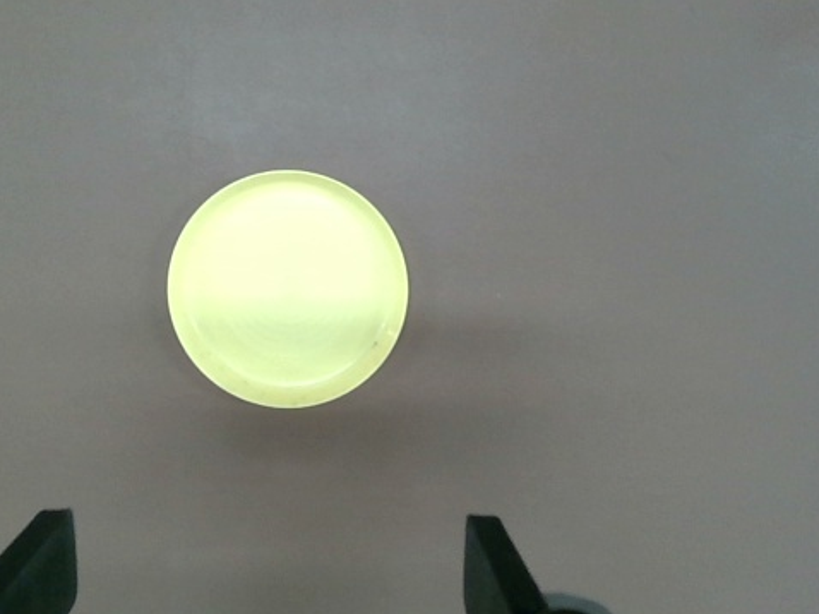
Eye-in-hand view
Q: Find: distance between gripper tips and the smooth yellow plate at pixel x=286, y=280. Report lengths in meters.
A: 0.370
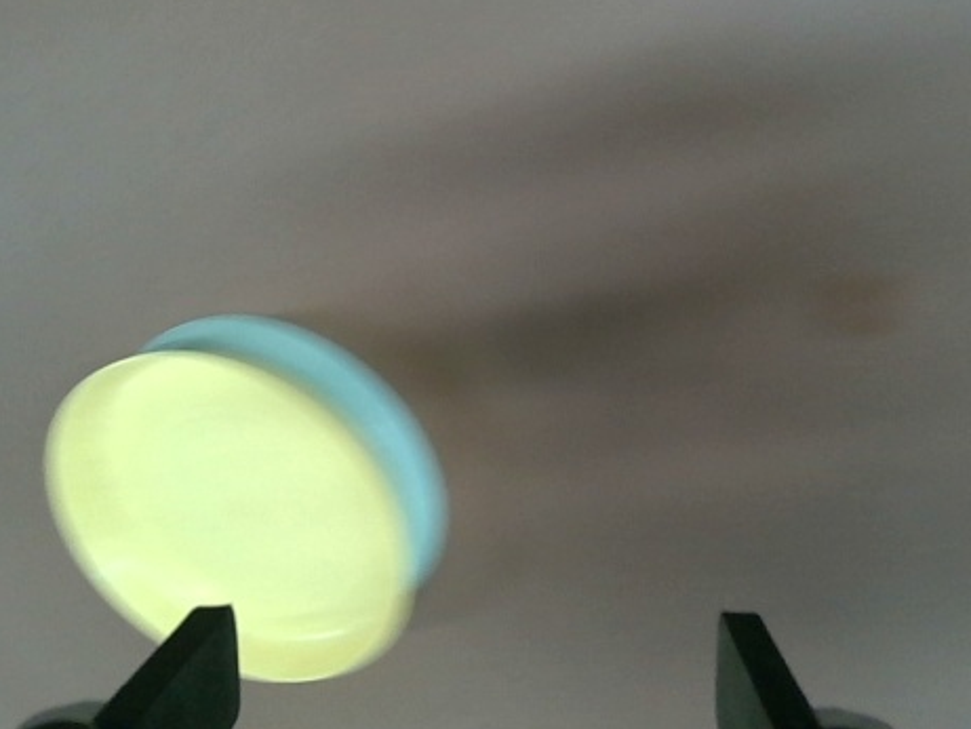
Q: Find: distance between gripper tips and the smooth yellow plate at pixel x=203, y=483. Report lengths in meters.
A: 0.274
